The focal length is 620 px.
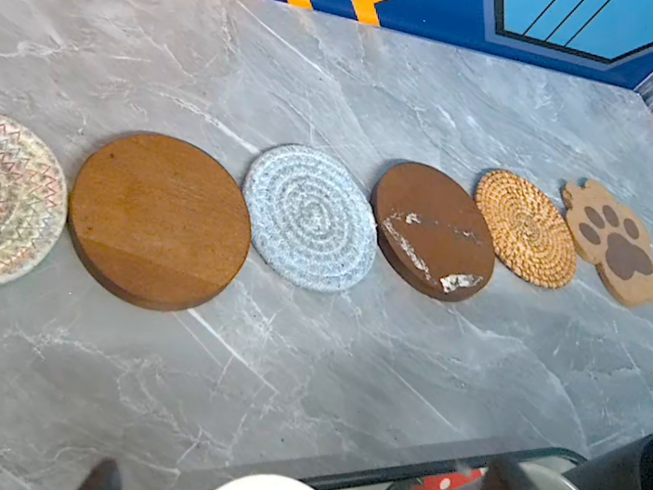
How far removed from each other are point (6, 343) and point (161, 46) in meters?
0.231

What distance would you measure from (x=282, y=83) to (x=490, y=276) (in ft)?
0.721

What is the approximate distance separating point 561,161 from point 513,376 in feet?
0.870

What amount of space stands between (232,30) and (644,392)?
43.1cm

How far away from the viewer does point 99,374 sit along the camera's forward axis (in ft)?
1.081

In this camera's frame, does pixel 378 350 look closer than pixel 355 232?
Yes

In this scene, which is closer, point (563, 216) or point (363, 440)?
point (363, 440)

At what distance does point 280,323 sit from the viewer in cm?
39.6

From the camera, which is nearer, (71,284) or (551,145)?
(71,284)

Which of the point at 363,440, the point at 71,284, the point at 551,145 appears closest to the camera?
the point at 71,284

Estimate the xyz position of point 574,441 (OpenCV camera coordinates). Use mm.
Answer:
(172, 123, 470)

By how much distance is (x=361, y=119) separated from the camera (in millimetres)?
522

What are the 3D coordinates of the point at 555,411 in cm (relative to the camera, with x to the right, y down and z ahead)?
(16.2, 10.6, 47.6)

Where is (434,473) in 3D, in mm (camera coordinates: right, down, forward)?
(61, 119, 386)

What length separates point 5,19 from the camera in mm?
392

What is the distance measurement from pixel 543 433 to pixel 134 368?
28.4cm

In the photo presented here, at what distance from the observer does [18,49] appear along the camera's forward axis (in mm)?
388

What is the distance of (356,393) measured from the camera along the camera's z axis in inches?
15.73

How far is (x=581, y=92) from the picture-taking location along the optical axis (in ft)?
2.445

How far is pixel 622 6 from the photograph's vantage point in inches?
28.07

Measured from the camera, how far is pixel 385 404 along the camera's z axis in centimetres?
40.6

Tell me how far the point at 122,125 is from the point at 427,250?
9.13 inches

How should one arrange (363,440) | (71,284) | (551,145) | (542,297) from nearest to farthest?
1. (71,284)
2. (363,440)
3. (542,297)
4. (551,145)
